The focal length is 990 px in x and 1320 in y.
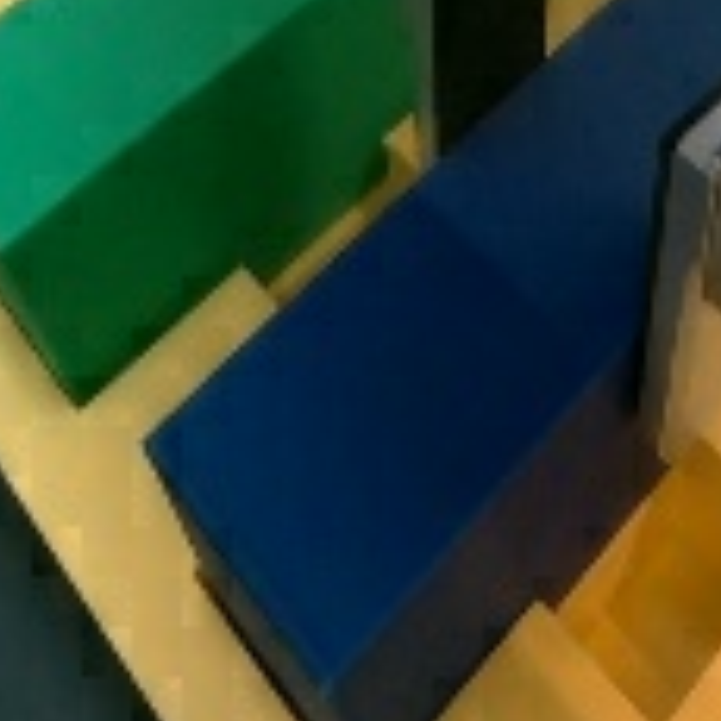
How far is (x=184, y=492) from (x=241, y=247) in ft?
0.21

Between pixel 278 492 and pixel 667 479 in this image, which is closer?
pixel 278 492

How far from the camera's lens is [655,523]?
160 mm

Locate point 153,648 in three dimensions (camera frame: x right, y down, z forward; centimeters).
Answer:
(-3.0, 3.2, 14.7)

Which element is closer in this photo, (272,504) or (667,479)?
(272,504)

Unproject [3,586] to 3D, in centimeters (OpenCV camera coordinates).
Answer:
(-7.6, 3.7, 22.3)

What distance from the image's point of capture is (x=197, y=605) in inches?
5.88

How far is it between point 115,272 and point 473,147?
60mm

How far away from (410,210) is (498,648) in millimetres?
48

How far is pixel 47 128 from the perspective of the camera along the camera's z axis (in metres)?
0.16

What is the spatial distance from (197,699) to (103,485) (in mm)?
35

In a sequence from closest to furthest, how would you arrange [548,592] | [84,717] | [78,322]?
[548,592] → [78,322] → [84,717]

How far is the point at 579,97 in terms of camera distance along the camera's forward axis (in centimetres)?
14.7

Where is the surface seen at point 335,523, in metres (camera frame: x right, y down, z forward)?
(-0.003, 0.014, 0.117)

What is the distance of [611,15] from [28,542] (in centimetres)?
15.1

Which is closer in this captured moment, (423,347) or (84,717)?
(423,347)

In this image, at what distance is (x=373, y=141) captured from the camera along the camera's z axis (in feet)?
0.63

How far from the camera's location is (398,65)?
7.40 inches

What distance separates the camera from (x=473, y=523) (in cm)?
11.5

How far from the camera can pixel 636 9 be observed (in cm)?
15.5

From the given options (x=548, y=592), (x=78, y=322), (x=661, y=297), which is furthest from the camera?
(x=78, y=322)

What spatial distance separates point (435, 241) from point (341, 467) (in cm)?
3.0

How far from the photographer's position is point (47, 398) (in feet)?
0.57
